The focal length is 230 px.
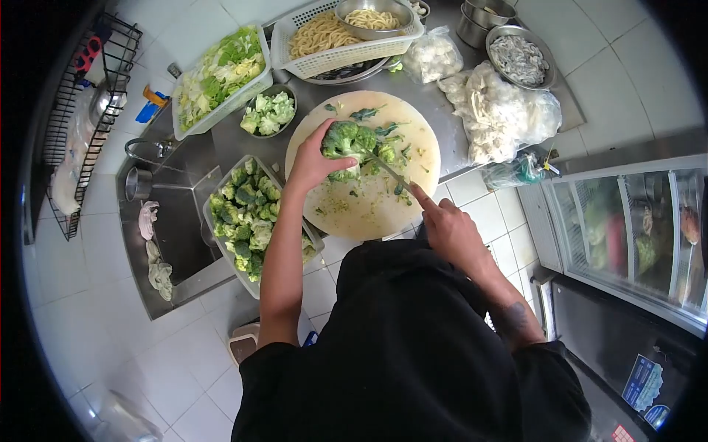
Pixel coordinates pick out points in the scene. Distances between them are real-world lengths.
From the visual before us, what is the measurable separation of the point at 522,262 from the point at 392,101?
1475 millimetres

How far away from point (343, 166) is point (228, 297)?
3.877 ft

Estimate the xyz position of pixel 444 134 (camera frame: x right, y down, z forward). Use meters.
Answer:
(0.205, -0.263, 0.589)

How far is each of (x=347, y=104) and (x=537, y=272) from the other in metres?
1.665

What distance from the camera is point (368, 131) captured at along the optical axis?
0.415 m

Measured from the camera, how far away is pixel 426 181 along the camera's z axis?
1.616 ft

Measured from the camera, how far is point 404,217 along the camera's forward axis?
0.491 metres

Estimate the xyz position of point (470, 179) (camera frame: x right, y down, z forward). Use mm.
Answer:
(630, -305, 1347)

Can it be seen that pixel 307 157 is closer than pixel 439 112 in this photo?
Yes

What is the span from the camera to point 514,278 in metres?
1.411

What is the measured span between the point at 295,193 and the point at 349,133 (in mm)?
148

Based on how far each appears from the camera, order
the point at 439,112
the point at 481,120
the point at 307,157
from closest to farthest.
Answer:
the point at 307,157 < the point at 481,120 < the point at 439,112

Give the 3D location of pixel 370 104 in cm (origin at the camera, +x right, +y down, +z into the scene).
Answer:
(-0.4, -29.5, 49.2)

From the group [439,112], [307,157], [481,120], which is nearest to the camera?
[307,157]

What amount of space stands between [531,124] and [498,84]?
16.6 cm

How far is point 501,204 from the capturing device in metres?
1.372

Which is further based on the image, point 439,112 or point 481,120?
point 439,112

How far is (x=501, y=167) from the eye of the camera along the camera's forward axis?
0.876 m

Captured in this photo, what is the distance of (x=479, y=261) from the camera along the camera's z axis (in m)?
0.308

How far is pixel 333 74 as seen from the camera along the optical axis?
51.6 cm

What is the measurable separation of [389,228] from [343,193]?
0.425 ft

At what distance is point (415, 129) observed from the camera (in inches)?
19.39
